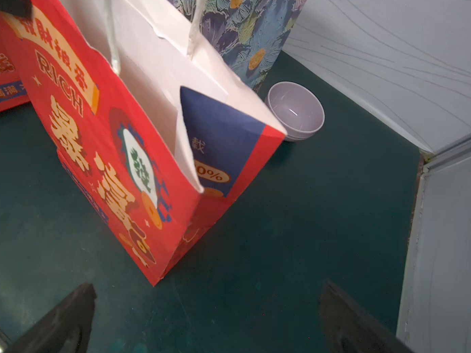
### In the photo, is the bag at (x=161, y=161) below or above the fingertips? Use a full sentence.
In the photo, the bag at (x=161, y=161) is above the fingertips.

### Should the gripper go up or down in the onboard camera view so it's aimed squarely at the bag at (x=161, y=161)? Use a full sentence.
For the jaws to point directly at the bag at (x=161, y=161), the camera frame direction is up.

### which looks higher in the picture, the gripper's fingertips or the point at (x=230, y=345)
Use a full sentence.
The gripper's fingertips are higher in the picture.

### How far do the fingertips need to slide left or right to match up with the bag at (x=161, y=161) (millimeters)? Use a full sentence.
To be in line with the bag at (x=161, y=161), the fingertips should slide 24 mm to the left.

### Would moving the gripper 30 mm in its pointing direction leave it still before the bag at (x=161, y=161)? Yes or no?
yes

